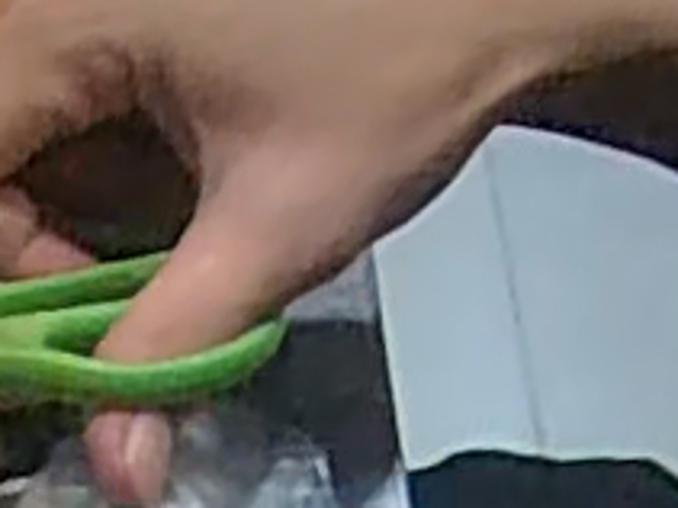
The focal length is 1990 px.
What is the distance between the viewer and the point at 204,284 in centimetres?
35.0

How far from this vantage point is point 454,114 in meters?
0.38

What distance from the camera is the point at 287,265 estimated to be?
0.36 meters

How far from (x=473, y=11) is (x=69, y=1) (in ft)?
0.26

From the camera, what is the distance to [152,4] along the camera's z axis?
1.162 ft

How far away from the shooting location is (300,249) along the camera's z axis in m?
0.36

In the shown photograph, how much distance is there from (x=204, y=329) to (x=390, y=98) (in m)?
0.06

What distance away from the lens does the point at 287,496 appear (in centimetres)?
37.0

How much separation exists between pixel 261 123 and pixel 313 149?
11 mm

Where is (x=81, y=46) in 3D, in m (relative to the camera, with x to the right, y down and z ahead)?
(-0.046, -0.037, 0.350)

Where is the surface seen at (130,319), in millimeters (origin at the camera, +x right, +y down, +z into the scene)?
(-37, 12, 347)

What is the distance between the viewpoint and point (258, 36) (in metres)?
0.36

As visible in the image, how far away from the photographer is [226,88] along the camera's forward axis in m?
0.36

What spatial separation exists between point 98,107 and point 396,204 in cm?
6.1

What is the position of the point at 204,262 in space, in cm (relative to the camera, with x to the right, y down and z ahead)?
(-2.4, 0.1, 35.1)

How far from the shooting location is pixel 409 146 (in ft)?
1.22
